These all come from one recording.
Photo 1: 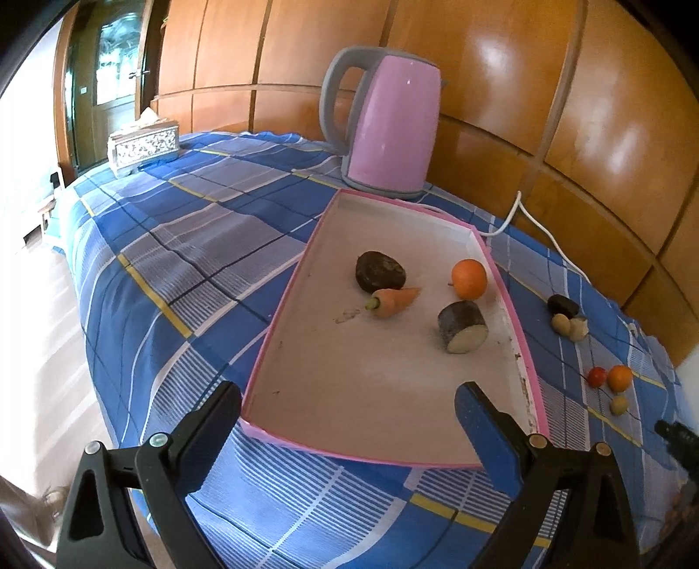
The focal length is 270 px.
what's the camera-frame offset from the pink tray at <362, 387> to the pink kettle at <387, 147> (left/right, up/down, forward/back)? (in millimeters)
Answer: right by 50 mm, up by 290 mm, forward by 181 mm
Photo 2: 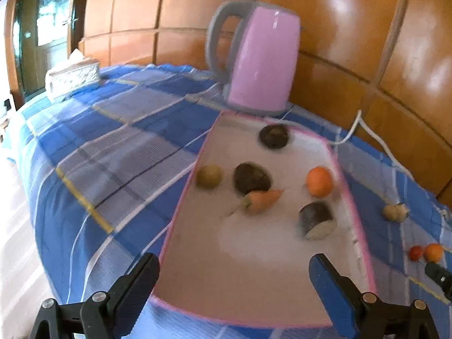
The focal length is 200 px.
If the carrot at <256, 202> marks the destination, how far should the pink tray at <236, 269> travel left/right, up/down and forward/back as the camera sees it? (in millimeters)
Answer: right by 20 mm, up by 59 mm, forward by 30 mm
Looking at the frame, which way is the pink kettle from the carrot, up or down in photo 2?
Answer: up
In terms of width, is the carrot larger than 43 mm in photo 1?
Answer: no
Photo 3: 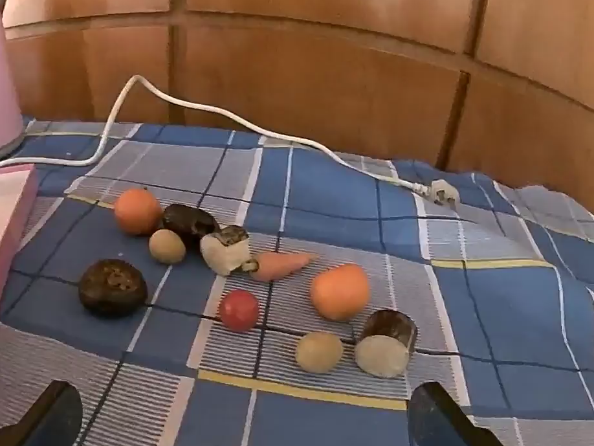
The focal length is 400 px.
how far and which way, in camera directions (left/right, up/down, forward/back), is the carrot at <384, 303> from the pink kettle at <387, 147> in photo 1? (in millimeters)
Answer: left by 32 mm, down by 234 mm, back by 151 mm
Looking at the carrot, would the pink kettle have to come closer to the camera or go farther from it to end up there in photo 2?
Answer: closer
